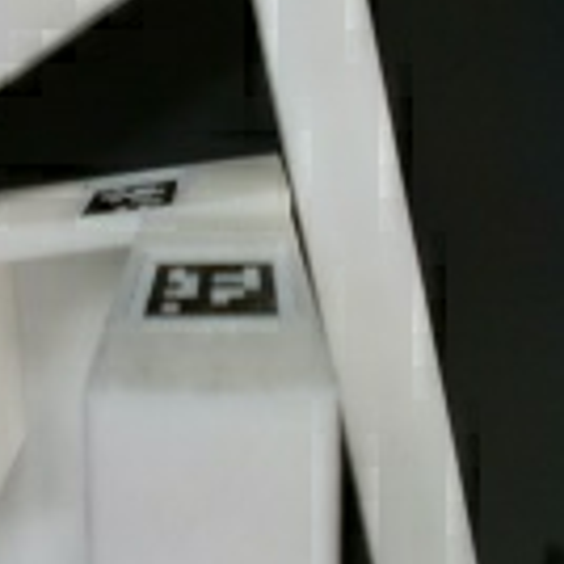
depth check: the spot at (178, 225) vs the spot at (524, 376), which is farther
spot at (524, 376)
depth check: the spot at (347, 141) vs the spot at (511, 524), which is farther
spot at (511, 524)
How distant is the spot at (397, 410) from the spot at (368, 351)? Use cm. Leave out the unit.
1.0
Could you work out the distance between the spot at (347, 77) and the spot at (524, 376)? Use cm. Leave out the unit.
7.2
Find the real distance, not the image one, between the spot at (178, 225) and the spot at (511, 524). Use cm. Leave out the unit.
10.5
